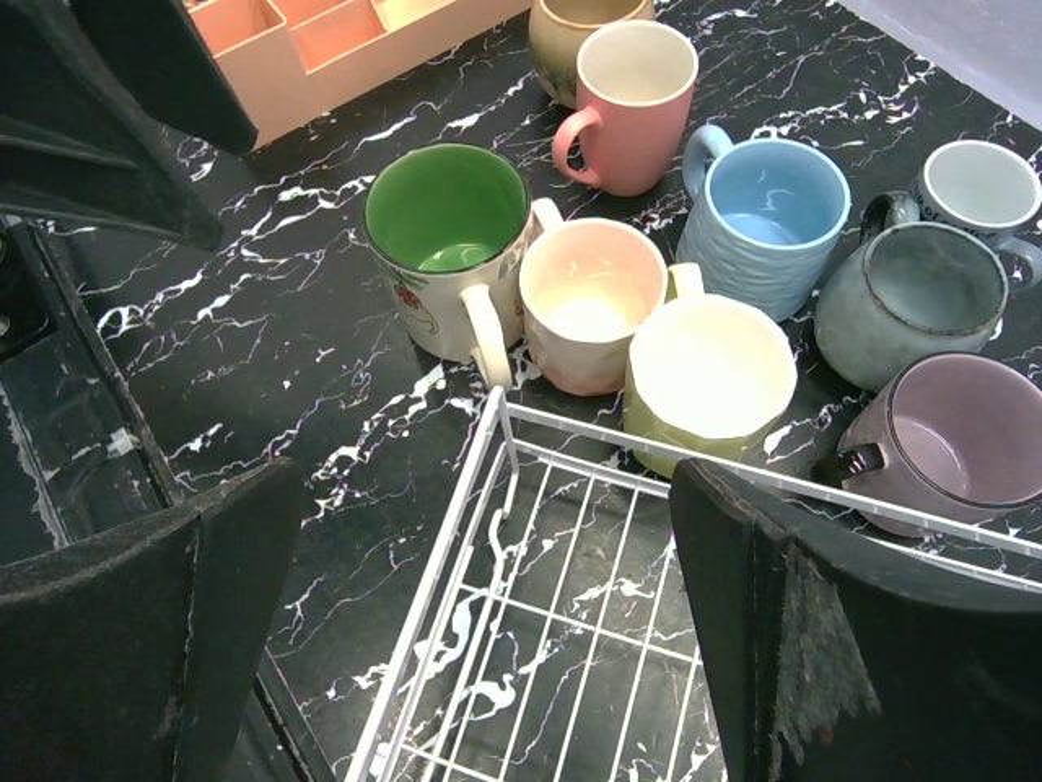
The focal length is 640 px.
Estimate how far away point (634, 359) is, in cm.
32.8
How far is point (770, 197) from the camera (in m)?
0.441
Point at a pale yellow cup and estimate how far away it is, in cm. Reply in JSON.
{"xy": [710, 370], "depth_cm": 32.7}
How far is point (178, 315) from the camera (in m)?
0.491
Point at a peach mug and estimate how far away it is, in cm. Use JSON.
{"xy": [595, 277], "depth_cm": 41.9}
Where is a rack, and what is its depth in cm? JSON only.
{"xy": [538, 652], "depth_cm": 37.8}
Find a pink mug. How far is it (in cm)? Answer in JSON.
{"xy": [639, 65], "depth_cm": 45.7}
